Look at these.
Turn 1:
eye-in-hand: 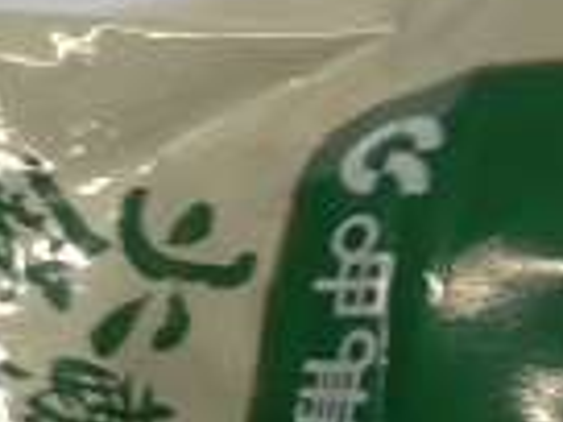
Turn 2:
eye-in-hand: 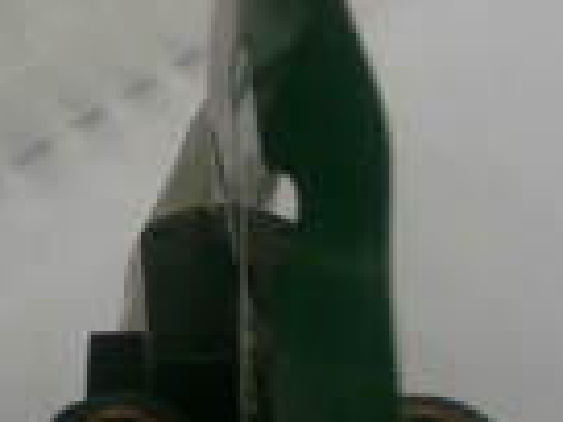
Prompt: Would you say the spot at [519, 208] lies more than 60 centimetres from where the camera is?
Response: no

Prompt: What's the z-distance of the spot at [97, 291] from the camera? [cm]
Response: about 29.0 centimetres

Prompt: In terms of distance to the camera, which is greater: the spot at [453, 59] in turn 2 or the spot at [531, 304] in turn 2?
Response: the spot at [453, 59] in turn 2

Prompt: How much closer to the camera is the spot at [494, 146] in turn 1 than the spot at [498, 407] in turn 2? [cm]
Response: 16.9 centimetres

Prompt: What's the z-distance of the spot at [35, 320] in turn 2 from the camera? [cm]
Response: about 28.2 centimetres

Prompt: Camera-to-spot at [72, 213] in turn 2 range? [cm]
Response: about 30.9 centimetres

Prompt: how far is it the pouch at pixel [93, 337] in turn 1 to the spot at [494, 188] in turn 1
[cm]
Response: about 5.3 centimetres

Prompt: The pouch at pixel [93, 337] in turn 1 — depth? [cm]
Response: about 11.7 centimetres

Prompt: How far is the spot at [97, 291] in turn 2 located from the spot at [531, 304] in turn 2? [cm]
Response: about 13.9 centimetres

